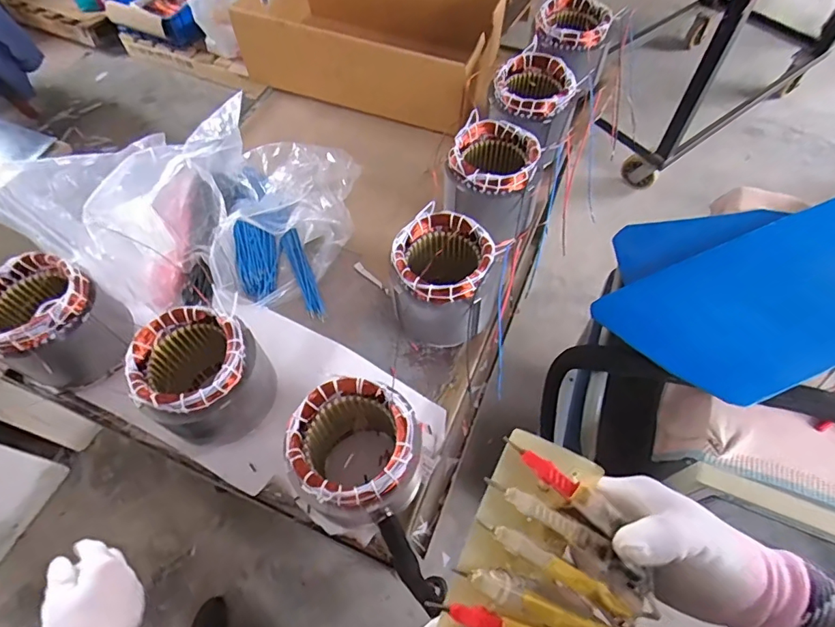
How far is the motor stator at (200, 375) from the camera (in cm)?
64.0
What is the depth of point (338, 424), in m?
0.520
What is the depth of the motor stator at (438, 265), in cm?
72.2
